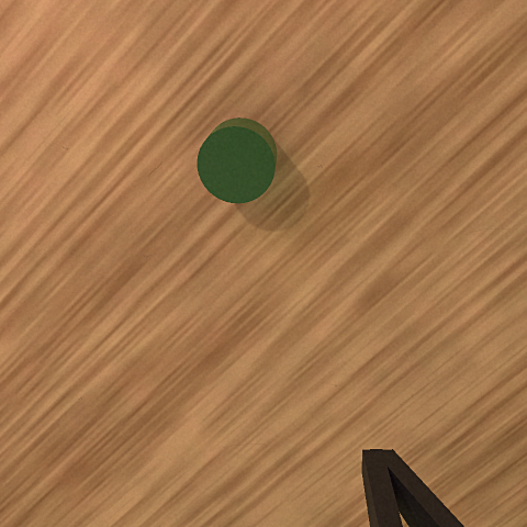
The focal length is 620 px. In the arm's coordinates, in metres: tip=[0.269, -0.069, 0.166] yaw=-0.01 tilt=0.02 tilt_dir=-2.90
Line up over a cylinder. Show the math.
Cylinder: pixel (237, 160)
Going straight down, the gripper lands at: (237, 177)
Offset right in the picture ≈ 0.000 m
Offset up in the picture ≈ 0.008 m
Picture right, in the arm's axes = (cos(yaw), sin(yaw)) = (cos(-0.01), sin(-0.01)) = (1.000, -0.010)
Picture up, in the arm's axes = (-sin(yaw), cos(yaw)) = (0.010, 1.000)
Move = offset right × picture right + offset up × picture up = 0.000 × (1.000, -0.010) + 0.008 × (0.010, 1.000) = (0.000, 0.008) m
New position = tip + move = (0.269, -0.069) + (0.000, 0.008) = (0.269, -0.061) m
Length of the move = √(0.000² + 0.008²) = 0.008 m
Lined up before moving (within 0.02 m)? 0.008 < 0.02, so yes
